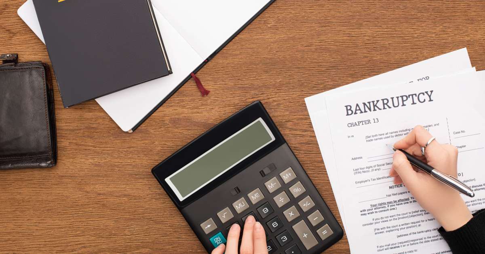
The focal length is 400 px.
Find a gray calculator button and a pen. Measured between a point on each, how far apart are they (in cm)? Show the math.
Gray calculator button: at (305, 234), depth ≈ 49.7 cm
Pen: at (438, 174), depth ≈ 48.0 cm
Offset across the image ≈ 17.5 cm
Depth offset = 49.7 − 48.0 = 1.7 cm
Straight-line distance = √(offset across the image² + depth offset²) = √(17.5² + 1.7²) = 17.6 cm
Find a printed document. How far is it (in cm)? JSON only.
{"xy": [375, 81], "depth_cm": 52.1}
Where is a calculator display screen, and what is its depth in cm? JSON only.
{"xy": [220, 159], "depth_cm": 50.4}
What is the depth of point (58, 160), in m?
0.533
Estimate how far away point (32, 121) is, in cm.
51.5
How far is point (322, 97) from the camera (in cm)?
52.2
